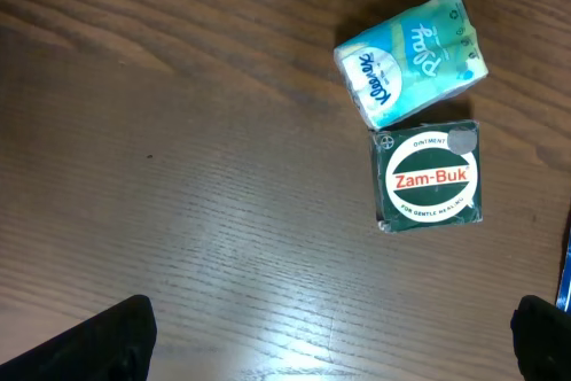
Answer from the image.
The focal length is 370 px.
Determine the vertical component, in the gripper camera image, of the teal tissue pack seen at (411, 61)'s offset from the gripper's pointing line.
Answer: up by 4.4 centimetres
Is the robot's tool lined up with the green Zam-Buk box seen at (425, 164), allowing 3.1 centimetres of error?
Answer: nope
If you want to line up with the teal tissue pack seen at (411, 61), is it a left or a right move?
Answer: right
Is the gripper going to be short of the teal tissue pack seen at (411, 61) even after moving 24 centimetres in the direction it points?
Answer: nope
